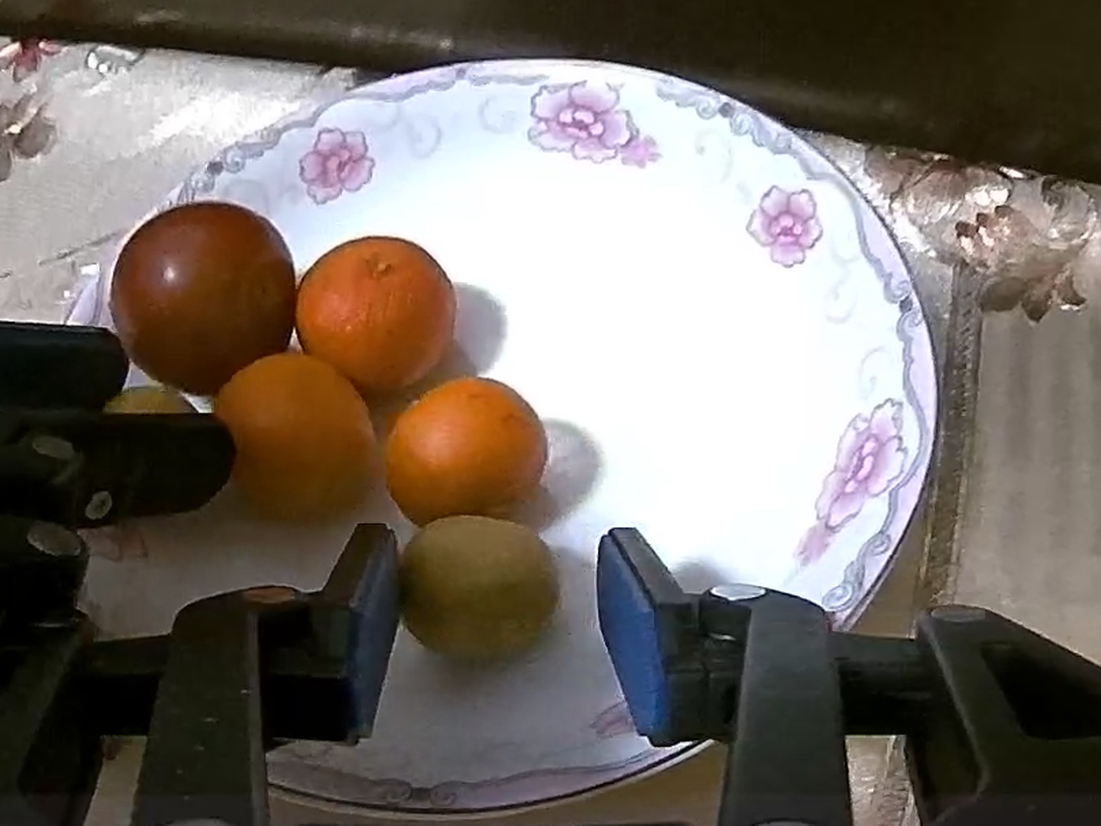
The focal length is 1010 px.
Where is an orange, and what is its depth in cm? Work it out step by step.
Position in the image: (376, 300)
Edge pixels: (314, 264), (444, 355)
Size in the image = sqrt((444 - 314)^2 + (355 - 264)^2) = 159 px
Real size ≈ 3.3 cm
Distance = focal length * real size / size in the image = 1010 * 3.3 / 159 = 21.0 cm
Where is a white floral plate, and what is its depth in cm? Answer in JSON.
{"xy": [710, 325], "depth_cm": 21.5}
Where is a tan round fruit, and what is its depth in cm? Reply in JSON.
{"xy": [483, 596], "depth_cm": 15.7}
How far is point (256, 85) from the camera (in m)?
0.301
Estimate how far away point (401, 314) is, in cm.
20.3
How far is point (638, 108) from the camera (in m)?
0.238
